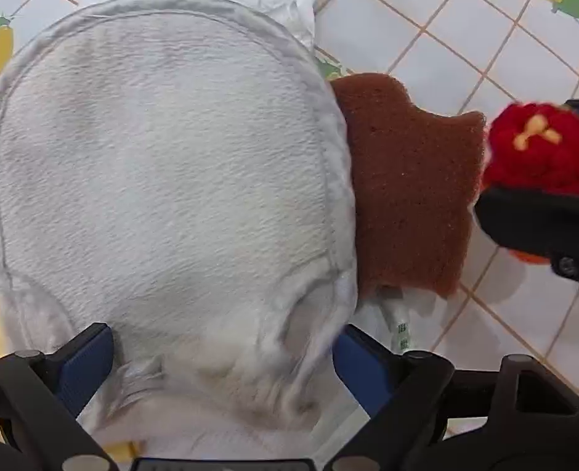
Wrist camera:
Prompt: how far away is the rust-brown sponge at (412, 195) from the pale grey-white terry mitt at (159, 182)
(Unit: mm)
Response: 75 mm

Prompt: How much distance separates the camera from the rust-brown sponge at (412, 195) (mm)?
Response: 138 mm

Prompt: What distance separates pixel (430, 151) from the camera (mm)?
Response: 137 mm

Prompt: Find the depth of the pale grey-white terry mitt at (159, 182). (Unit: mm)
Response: 122 mm

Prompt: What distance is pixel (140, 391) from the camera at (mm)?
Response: 128 mm

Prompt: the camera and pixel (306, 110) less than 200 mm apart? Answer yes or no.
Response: yes

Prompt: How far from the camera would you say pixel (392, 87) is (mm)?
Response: 136 mm

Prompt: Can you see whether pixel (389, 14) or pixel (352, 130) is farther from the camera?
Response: pixel (389, 14)

